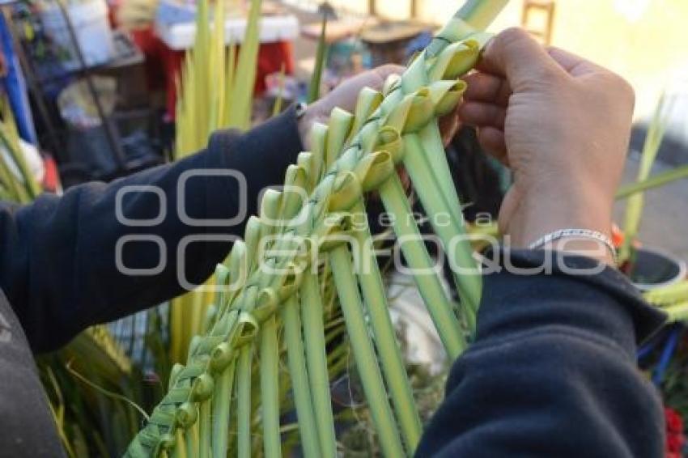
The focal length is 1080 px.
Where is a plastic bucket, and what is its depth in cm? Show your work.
Location: (656, 269)
Endpoints: (629, 273), (685, 269)
Span in the image = sqrt((685 - 629)^2 + (273 - 269)^2) = 56 px
Real span: about 18.0 cm
Distance = focal length * real span / span in the image = 1080 * 18.0 / 56 = 347.1 cm
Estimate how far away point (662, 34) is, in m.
4.713
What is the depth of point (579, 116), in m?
1.468
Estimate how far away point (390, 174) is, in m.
1.513
